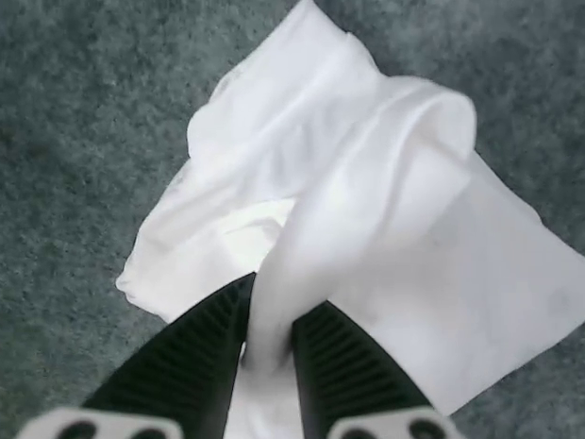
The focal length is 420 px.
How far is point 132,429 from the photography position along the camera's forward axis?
0.071m

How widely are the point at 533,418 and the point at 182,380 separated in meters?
0.219

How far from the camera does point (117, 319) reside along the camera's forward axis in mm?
205

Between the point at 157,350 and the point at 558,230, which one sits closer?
the point at 157,350

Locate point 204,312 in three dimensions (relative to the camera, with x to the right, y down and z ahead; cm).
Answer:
(-2.3, 2.4, 11.0)

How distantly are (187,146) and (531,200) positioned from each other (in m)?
0.147

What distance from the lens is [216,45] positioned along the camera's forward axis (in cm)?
15.9

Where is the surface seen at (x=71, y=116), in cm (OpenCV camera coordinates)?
(-8.7, -4.1, 16.9)

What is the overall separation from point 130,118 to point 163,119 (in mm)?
13

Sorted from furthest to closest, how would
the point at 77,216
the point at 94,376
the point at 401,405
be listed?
the point at 94,376
the point at 77,216
the point at 401,405

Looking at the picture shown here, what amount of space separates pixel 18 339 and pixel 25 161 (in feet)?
0.301

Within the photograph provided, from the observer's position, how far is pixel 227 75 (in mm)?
161

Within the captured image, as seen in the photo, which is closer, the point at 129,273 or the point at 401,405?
the point at 401,405

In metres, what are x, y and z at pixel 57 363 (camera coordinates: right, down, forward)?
(-0.118, 0.072, 0.215)

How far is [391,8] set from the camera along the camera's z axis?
0.155m

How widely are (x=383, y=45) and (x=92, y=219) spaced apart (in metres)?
0.139

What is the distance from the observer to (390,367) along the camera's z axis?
3.66 inches

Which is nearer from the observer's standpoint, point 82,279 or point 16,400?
point 82,279

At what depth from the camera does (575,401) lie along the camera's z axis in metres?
0.223

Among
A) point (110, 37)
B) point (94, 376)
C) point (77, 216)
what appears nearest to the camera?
point (110, 37)

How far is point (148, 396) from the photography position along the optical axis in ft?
0.270

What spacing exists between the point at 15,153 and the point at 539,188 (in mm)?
218

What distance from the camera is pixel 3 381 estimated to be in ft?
0.720
